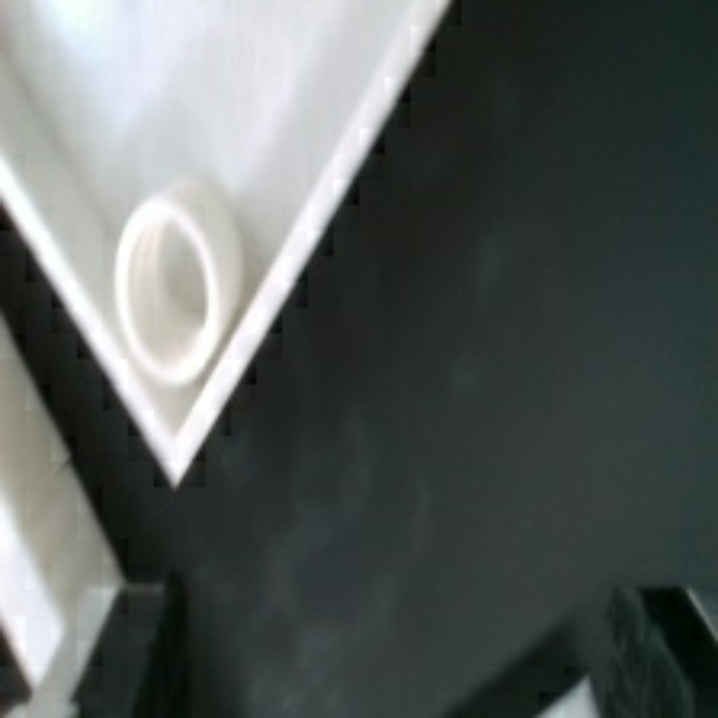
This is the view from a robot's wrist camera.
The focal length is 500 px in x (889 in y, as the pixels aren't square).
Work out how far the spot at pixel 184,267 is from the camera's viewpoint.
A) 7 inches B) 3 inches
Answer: A) 7 inches
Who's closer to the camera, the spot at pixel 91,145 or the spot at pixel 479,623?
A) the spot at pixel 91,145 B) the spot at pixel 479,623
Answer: A) the spot at pixel 91,145
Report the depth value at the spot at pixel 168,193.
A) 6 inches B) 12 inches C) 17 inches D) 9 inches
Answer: A) 6 inches
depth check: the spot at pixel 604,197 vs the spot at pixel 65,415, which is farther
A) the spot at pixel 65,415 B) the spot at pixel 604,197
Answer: A) the spot at pixel 65,415
